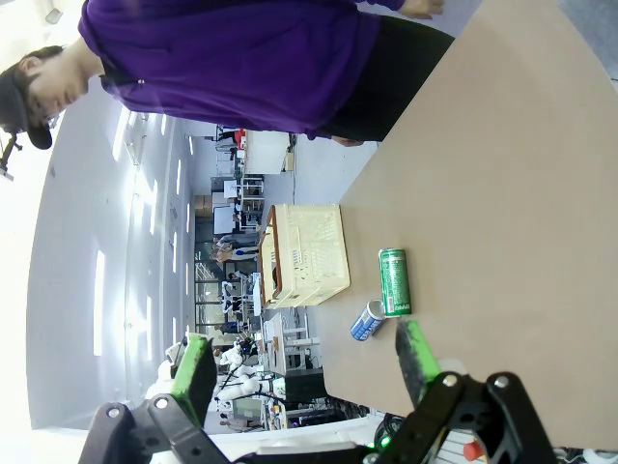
**depth check: the spot at (389,199) beyond the spot at (79,117)? Write 1 for yes and 0 for no.**
0

**In terms of depth, which comes first from the camera: the spot at (347,77) or the spot at (535,321)?**
the spot at (535,321)

**What depth does the camera see the spot at (553,56) at, in m?**
0.300 meters

**Let me know the depth of the spot at (369,59). I need it in m.**
0.662 meters

